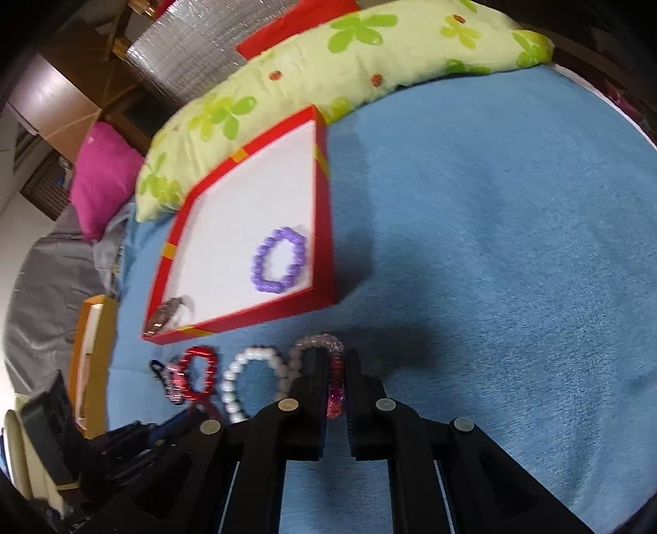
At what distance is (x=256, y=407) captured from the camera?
163mm

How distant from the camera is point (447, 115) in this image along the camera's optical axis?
0.637ft

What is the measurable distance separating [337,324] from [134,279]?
0.554 m

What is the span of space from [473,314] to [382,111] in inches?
10.12

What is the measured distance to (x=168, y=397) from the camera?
211mm

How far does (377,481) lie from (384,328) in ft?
0.296

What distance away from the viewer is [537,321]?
0.332 ft

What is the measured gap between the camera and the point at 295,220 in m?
0.213

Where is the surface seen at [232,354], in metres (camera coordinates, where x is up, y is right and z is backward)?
(-0.055, -0.085, -0.196)

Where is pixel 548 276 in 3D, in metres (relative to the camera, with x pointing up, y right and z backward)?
(0.008, 0.123, -0.105)

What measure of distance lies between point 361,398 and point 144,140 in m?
1.074

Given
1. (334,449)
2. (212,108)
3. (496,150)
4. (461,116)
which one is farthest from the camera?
(212,108)

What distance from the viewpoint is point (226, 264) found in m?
0.244

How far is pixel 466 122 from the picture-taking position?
180 mm

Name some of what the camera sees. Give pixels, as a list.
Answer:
- pale pink bead bracelet (319, 343)

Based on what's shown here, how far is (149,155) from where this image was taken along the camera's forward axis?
394 millimetres

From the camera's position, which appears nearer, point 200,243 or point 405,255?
point 405,255

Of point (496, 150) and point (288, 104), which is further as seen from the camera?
point (288, 104)
